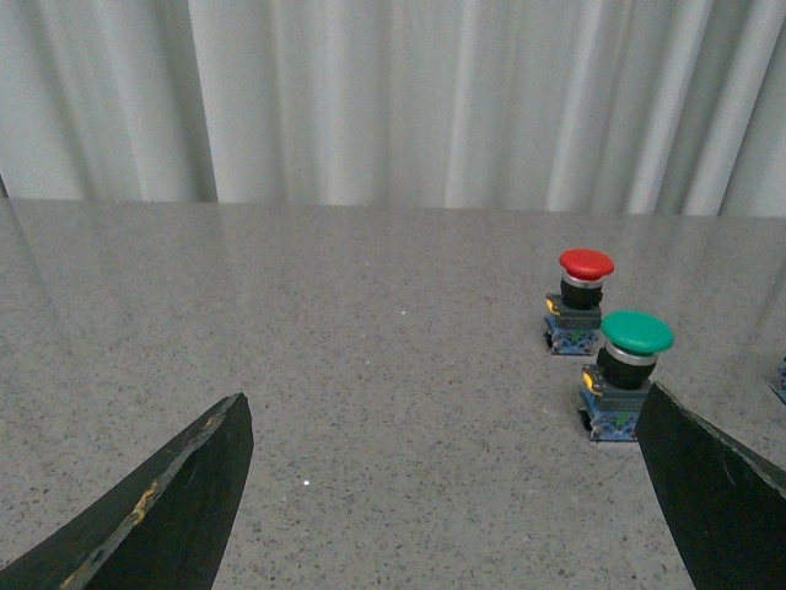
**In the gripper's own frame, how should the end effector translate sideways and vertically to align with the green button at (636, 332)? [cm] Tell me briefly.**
The gripper should go 12.7 cm right and 8.5 cm down.

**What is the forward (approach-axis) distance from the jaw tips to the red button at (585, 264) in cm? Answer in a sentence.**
Projected onto the approach axis, the distance from the fingertips to the red button at (585, 264) comes to 23.5 cm.

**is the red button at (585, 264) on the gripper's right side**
Yep.

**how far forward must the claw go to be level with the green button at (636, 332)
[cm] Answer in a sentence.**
The remaining forward travel before the fingers are even with the green button at (636, 332) is 15.0 cm.

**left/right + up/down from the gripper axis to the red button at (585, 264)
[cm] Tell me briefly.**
You'd move 12.7 cm right and 8.4 cm down.

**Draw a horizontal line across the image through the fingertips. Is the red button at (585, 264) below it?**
Nope.

